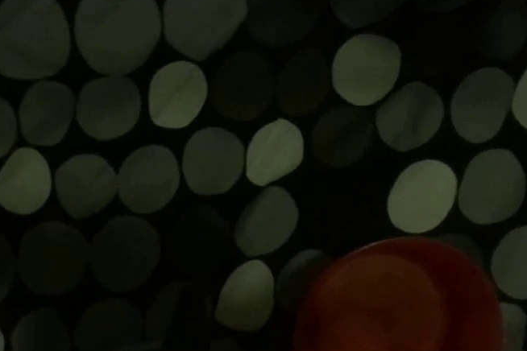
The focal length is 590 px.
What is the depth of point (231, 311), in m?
0.370
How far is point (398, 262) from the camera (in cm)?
36.5
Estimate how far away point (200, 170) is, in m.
0.363
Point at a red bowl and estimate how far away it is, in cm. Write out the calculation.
Location: (398, 339)
Edges: (293, 343), (502, 335)
Size in the image = √((502 − 293)² + (343 − 335)²) = 209 px
Actual size ≈ 12.0 cm
Depth = focal length × actual size / size in the image = 590 × 12.0 / 209 = 33.9 cm
